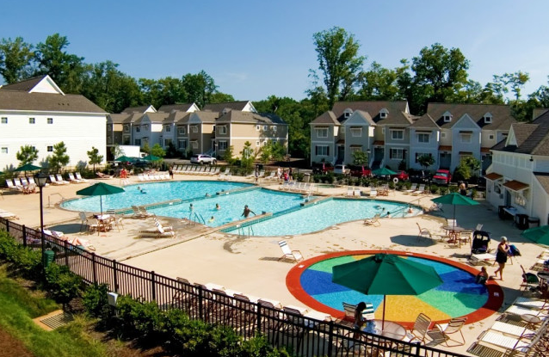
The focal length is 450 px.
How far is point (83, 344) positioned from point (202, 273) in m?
6.08

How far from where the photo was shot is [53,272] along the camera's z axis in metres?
15.0

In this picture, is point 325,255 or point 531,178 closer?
point 325,255

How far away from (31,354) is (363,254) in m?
14.2

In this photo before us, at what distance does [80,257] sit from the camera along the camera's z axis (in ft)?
51.4

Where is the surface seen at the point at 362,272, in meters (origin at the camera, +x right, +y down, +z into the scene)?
(2.15, 2.30, 11.13)

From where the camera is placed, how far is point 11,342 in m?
11.5

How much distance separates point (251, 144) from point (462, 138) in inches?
1173

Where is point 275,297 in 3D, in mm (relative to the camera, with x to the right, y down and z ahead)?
(38, 3931, 14925)

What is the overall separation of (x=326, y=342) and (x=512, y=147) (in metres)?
26.1

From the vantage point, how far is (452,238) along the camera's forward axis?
76.1ft

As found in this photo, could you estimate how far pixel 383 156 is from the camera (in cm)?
5770

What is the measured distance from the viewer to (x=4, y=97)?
44.1 metres

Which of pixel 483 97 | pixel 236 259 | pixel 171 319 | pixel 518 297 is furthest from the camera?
pixel 483 97

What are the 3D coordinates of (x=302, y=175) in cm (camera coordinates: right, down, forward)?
(289, -34, 4745)

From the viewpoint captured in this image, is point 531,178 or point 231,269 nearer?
point 231,269

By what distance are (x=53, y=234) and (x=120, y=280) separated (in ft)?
24.0

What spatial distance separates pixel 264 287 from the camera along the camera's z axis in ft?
51.8

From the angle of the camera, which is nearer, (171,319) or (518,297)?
(171,319)

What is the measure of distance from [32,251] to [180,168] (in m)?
37.4

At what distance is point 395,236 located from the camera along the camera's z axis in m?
24.5

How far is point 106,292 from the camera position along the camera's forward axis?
1318 cm

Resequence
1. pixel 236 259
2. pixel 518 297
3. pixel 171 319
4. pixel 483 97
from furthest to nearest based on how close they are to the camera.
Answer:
1. pixel 483 97
2. pixel 236 259
3. pixel 518 297
4. pixel 171 319
